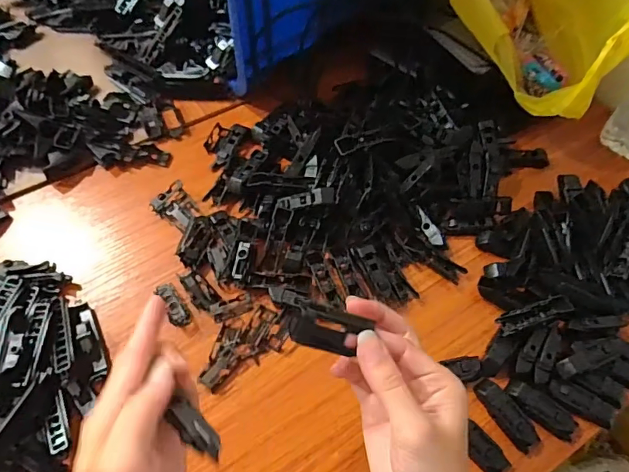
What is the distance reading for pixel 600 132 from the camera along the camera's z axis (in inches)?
22.55

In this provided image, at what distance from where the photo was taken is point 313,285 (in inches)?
17.84

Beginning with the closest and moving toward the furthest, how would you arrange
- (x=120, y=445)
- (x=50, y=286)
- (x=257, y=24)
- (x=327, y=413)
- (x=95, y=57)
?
(x=120, y=445) → (x=327, y=413) → (x=50, y=286) → (x=257, y=24) → (x=95, y=57)

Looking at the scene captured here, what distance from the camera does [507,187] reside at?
0.530 metres

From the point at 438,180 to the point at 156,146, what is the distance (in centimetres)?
30.9

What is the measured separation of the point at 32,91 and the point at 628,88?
673 mm

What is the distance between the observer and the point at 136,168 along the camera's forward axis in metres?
0.530

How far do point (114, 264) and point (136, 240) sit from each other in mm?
33

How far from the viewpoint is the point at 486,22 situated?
0.503 m

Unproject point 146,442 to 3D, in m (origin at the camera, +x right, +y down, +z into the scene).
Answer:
(-0.078, 0.098, 0.216)

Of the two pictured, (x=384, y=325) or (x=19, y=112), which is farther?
(x=19, y=112)

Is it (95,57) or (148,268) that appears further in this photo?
(95,57)

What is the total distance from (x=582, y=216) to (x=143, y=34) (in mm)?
550

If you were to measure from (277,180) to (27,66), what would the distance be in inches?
13.58

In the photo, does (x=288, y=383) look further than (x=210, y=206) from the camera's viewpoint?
No

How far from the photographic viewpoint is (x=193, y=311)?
0.440m

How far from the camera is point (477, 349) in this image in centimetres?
42.5

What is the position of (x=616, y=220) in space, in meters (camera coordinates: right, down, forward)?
(0.310, -0.014, 0.465)

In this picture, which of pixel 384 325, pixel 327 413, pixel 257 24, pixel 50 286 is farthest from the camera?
pixel 257 24

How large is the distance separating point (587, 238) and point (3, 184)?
23.60 inches

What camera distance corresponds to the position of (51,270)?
0.456 meters

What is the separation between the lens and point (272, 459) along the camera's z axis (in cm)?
37.5

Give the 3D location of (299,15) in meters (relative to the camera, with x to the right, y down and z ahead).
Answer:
(-0.014, -0.237, 0.540)
